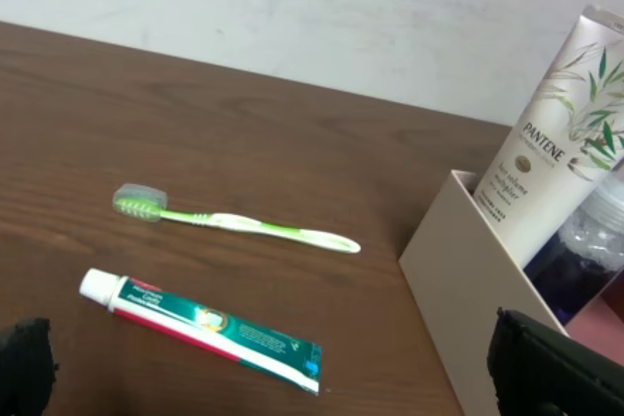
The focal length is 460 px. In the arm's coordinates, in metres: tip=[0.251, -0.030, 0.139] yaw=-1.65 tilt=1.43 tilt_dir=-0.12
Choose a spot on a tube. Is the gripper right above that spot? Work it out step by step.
Tube: at (621, 74)
Going straight down, the gripper lands: below the image
Gap right in the image: about 0.169 m
Gap up in the image: about 0.150 m
Image right, in the arm's axes = (cos(yaw), sin(yaw)) = (cos(-1.65), sin(-1.65)) = (-0.079, -0.997)
Image up, in the arm's axes = (-sin(yaw), cos(yaw)) = (0.997, -0.079)
Move = gap right * image right + gap up * image up = 0.169 * (-0.079, -0.997) + 0.150 * (0.997, -0.079) = (0.136, -0.180) m
New position = tip + move = (0.251, -0.030) + (0.136, -0.180) = (0.387, -0.210) m
Length of the move = sqrt(0.136^2 + (-0.180)^2) = 0.226 m
Lined up (within 0.02 m)? 0.226 >= 0.02, so no
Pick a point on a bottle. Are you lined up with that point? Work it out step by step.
Bottle: at (596, 241)
Going straight down, the gripper lands: below the image
Gap right in the image: about 0.206 m
Gap up in the image: about 0.132 m
Image right, in the arm's axes = (cos(yaw), sin(yaw)) = (cos(-1.65), sin(-1.65)) = (-0.079, -0.997)
Image up, in the arm's axes = (-sin(yaw), cos(yaw)) = (0.997, -0.079)
Move = gap right * image right + gap up * image up = 0.206 * (-0.079, -0.997) + 0.132 * (0.997, -0.079) = (0.115, -0.216) m
New position = tip + move = (0.251, -0.030) + (0.115, -0.216) = (0.366, -0.246) m
Length of the move = sqrt(0.115^2 + (-0.216)^2) = 0.245 m
Lined up (within 0.02 m)? 0.245 >= 0.02, so no
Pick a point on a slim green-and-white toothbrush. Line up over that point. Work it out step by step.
Slim green-and-white toothbrush: at (140, 201)
Going straight down, the gripper lands: below the image
Gap right in the image: about -0.052 m
Gap up in the image: about 0.204 m
Image right, in the arm's axes = (cos(yaw), sin(yaw)) = (cos(-1.65), sin(-1.65)) = (-0.079, -0.997)
Image up, in the arm's axes = (-sin(yaw), cos(yaw)) = (0.997, -0.079)
Move = gap right * image right + gap up * image up = -0.052 * (-0.079, -0.997) + 0.204 * (0.997, -0.079) = (0.207, 0.036) m
New position = tip + move = (0.251, -0.030) + (0.207, 0.036) = (0.458, 0.006) m
Length of the move = sqrt(0.207^2 + 0.036^2) = 0.210 m
Already lined up (within 0.02 m)? 0.210 >= 0.02, so no
